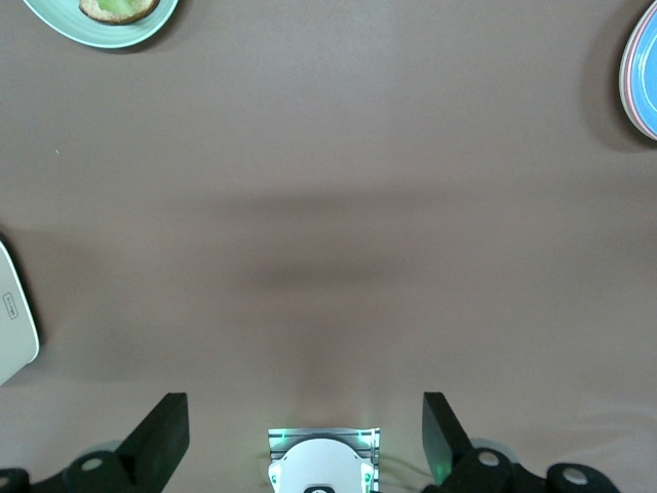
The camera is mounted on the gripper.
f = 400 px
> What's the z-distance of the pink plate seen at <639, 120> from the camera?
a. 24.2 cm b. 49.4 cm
b. 49.4 cm
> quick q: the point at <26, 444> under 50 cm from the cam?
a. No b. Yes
a. No
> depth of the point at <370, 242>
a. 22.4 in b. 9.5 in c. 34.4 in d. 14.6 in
a. 22.4 in
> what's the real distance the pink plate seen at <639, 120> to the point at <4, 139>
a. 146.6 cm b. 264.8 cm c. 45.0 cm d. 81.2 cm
d. 81.2 cm
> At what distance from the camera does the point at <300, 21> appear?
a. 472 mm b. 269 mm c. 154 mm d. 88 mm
a. 472 mm
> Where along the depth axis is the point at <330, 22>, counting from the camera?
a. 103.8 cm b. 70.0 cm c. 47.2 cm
c. 47.2 cm
